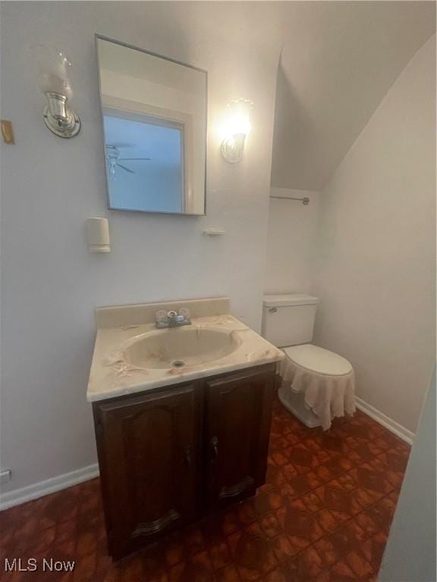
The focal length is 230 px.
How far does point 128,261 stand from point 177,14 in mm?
1017

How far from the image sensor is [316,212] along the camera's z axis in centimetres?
200

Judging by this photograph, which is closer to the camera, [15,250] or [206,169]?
[15,250]

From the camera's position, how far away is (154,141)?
104cm

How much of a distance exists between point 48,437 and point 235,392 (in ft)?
3.17

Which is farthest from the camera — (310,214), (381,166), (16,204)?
(310,214)

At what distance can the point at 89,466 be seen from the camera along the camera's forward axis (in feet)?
4.03

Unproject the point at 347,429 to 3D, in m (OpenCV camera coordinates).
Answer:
(0.89, 0.95, 1.60)

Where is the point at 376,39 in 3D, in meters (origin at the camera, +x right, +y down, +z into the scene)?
(0.80, -1.27, 1.18)

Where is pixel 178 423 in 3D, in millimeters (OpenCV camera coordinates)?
(-136, 455, 799)

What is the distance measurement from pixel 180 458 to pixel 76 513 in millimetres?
707

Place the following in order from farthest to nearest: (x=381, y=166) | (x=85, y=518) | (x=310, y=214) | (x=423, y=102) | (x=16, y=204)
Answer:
1. (x=310, y=214)
2. (x=381, y=166)
3. (x=423, y=102)
4. (x=85, y=518)
5. (x=16, y=204)

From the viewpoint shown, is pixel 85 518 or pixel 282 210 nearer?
pixel 85 518

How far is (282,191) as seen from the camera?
1.83m

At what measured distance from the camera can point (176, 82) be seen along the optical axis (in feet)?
3.38

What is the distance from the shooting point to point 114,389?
2.18ft

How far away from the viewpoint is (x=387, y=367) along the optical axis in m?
1.61

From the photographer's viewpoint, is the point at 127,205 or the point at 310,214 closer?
the point at 127,205

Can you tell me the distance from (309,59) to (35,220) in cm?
152

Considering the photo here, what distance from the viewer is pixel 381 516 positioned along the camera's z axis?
3.56ft

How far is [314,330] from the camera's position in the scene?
6.95 ft

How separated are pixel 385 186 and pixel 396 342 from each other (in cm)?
103

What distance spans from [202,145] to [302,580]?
1.83 m
